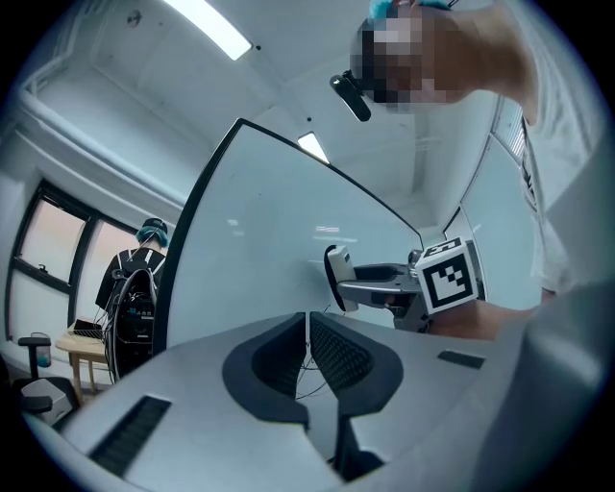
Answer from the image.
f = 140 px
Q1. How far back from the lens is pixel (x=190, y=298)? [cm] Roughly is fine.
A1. 17 cm

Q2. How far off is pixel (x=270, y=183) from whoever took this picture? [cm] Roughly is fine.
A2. 31 cm

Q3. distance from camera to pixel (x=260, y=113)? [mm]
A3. 1431 mm

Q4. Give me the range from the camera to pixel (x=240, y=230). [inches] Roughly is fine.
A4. 9 in

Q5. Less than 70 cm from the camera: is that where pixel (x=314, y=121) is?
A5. no

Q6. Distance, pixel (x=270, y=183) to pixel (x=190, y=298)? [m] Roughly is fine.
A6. 0.27 m

